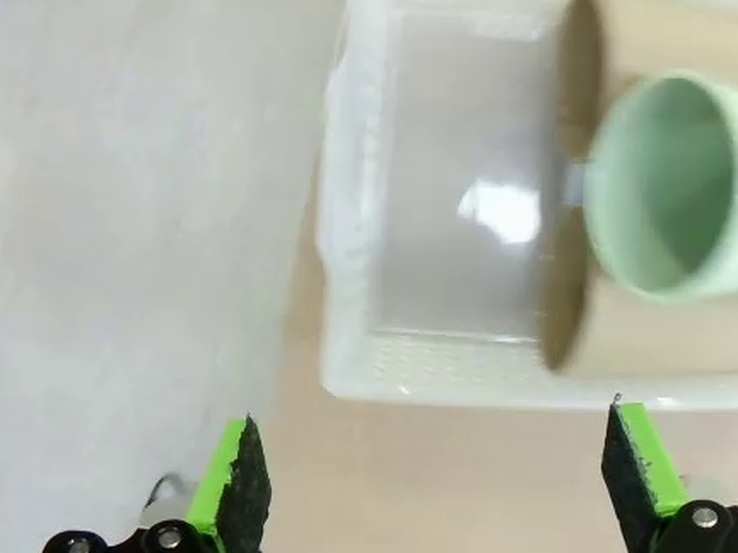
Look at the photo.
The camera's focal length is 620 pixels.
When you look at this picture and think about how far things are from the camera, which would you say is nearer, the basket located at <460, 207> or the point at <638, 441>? point at <638, 441>
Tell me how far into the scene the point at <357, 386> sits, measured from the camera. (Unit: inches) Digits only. 11.1
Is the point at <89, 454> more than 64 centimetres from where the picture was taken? Yes.
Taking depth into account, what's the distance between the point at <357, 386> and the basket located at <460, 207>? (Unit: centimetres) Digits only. 11.8
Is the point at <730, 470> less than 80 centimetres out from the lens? Yes.
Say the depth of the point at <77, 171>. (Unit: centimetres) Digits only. 123.2
